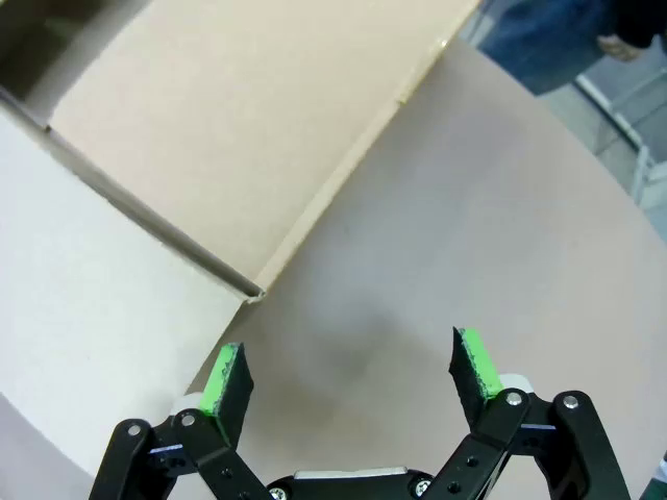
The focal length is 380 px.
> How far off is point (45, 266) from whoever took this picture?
12.9 centimeters
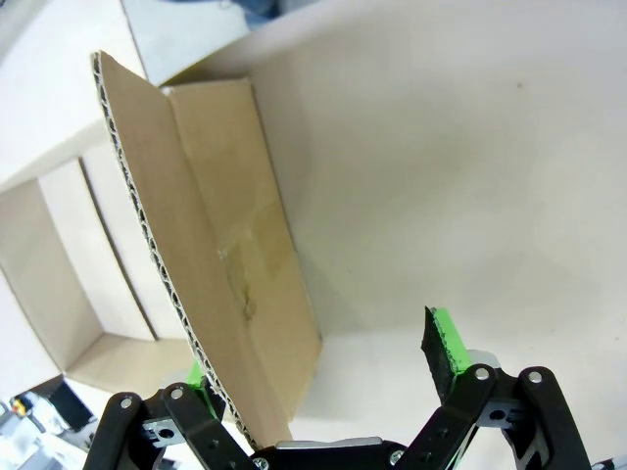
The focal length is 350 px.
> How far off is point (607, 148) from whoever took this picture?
18.4 centimeters
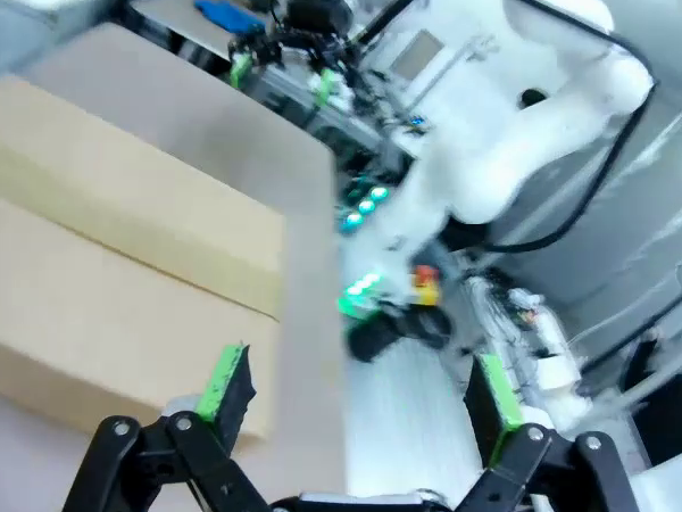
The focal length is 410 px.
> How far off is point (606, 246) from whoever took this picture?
261.3 centimeters
